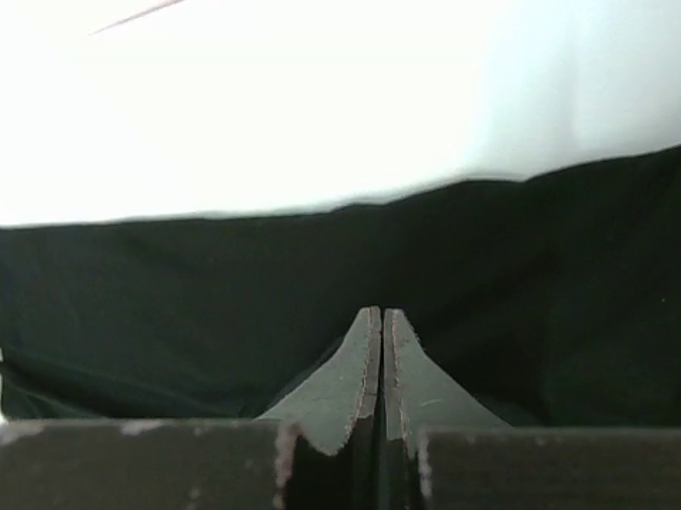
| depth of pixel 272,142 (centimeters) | 36.6 |
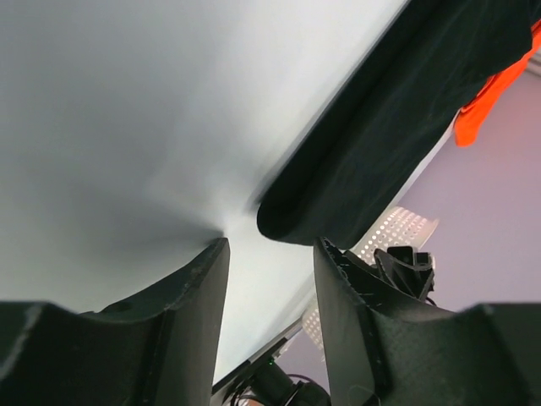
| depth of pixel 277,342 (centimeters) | 59.5 |
